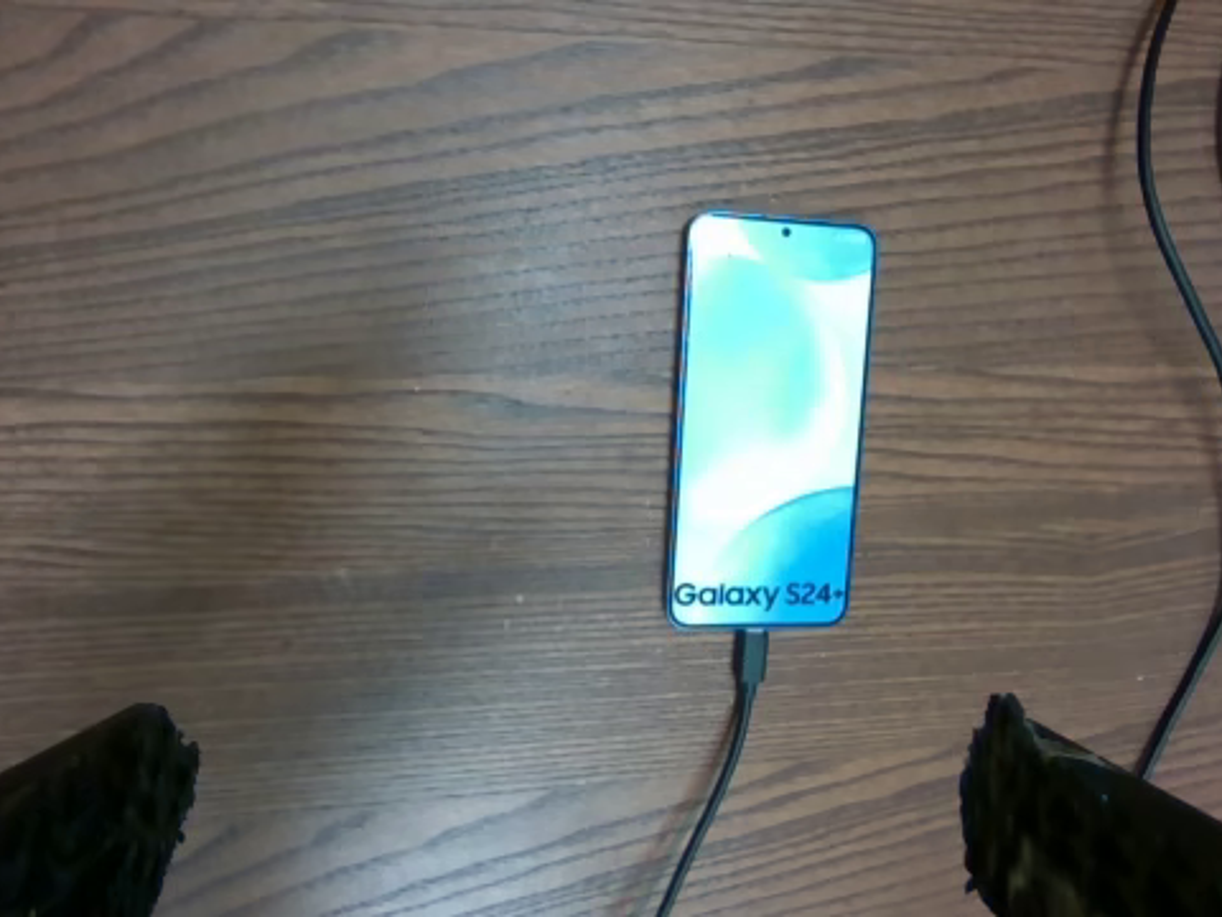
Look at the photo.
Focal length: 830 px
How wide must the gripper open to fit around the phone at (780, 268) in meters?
About 0.074m.
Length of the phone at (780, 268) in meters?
Probably 0.156m.
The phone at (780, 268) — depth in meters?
Close to 0.311m.
